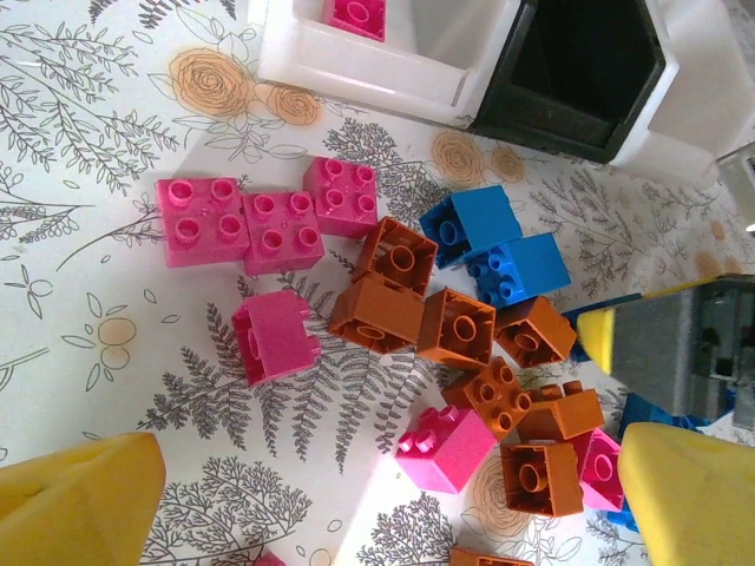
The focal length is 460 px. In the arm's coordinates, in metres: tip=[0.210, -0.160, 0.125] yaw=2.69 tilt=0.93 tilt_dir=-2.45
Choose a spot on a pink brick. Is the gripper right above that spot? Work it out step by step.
Pink brick: pixel (447, 446)
Going straight down, the gripper lands at: (258, 456)
Error right in the picture ≈ 0.071 m
Error up in the picture ≈ 0.003 m
Picture right, in the arm's axes = (cos(yaw), sin(yaw)) = (cos(2.69), sin(2.69)) = (-0.900, 0.436)
Picture up, in the arm's axes = (-sin(yaw), cos(yaw)) = (-0.436, -0.900)
Move = error right * picture right + error up * picture up = 0.071 * (-0.900, 0.436) + 0.003 * (-0.436, -0.900) = (-0.065, 0.028) m
Goal = tip + move = (0.210, -0.160) + (-0.065, 0.028) = (0.145, -0.132) m
Length of the move = sqrt((-0.065)^2 + 0.028^2) = 0.071 m
Lined up (within 0.02 m)? 0.071 >= 0.02, so no
